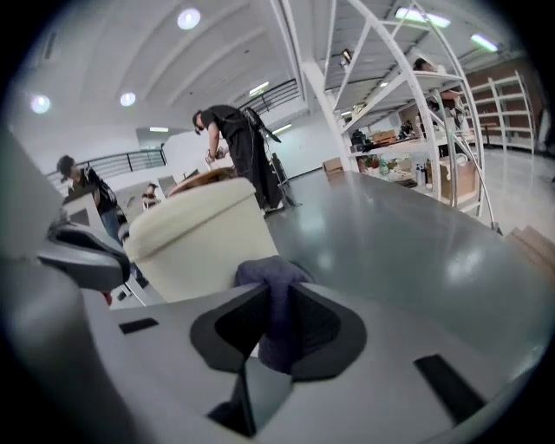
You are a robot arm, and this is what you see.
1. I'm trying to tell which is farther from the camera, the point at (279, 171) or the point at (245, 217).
point at (279, 171)
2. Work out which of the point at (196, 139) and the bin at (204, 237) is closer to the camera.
bin at (204, 237)
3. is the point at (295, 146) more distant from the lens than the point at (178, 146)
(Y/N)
Y
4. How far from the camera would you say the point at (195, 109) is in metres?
4.78
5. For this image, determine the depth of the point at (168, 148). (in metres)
3.84
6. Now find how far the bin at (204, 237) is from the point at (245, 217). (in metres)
0.10
